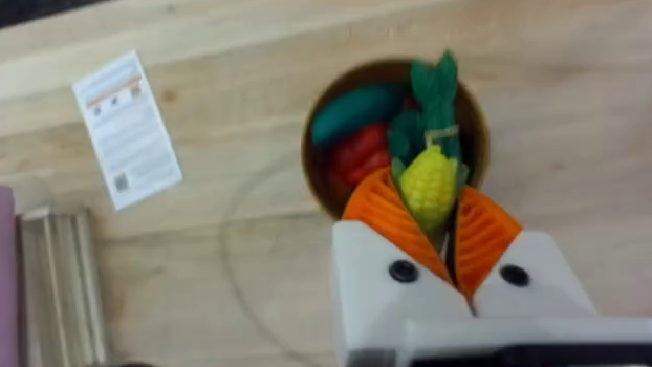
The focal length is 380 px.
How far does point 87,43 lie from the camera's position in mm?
509

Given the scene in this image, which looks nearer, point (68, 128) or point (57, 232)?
point (57, 232)

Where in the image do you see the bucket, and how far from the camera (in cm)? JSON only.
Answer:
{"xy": [318, 142], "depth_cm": 32.8}

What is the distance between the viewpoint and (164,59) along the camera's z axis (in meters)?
0.49

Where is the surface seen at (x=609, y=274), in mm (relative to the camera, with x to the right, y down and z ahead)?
(258, 83, 348)

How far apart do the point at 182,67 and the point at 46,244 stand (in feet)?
0.84

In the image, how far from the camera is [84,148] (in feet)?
1.59

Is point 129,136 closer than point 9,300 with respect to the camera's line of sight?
No

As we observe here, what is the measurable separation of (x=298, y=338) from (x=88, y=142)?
361mm

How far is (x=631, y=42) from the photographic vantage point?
0.38 m

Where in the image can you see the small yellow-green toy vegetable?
(428, 186)

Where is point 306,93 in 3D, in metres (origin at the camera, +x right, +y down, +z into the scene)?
(-0.022, -0.102, 0.436)

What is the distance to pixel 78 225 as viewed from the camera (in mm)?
454

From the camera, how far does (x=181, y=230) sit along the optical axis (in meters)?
0.44

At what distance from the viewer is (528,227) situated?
0.37 metres

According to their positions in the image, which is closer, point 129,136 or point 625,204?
point 625,204

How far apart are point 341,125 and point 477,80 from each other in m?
0.17

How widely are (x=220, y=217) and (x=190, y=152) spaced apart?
0.302 ft

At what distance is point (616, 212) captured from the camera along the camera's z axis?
1.166 feet
